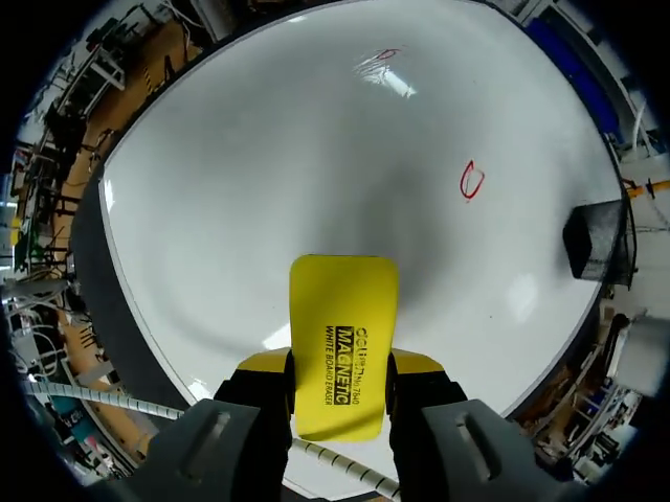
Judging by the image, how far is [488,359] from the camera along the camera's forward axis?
0.161 metres

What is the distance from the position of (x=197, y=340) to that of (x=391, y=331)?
0.566 ft

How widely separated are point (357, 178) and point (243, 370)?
5.63 inches

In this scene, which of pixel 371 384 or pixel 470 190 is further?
pixel 470 190

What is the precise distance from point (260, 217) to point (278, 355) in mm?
107

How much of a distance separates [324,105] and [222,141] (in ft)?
0.309

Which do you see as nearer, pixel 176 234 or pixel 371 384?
pixel 371 384

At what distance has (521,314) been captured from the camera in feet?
0.526

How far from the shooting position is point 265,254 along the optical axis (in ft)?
0.518

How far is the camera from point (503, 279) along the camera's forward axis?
16.0cm

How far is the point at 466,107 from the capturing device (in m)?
0.156

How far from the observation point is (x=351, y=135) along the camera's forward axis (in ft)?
0.514

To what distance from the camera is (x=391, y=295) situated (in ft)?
0.291

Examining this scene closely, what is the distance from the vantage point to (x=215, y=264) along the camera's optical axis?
0.518 ft

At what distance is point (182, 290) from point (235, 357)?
75mm

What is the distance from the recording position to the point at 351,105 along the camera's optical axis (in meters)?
0.156

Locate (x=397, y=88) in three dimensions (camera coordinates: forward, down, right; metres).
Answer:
(0.156, -0.155, 0.052)

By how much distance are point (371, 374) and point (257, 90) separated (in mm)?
239

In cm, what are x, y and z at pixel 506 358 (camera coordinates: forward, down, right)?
(16.1, 10.5, 17.0)

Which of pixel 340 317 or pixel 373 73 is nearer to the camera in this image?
pixel 340 317

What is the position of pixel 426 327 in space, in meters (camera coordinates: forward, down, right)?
(0.160, 0.057, 0.068)
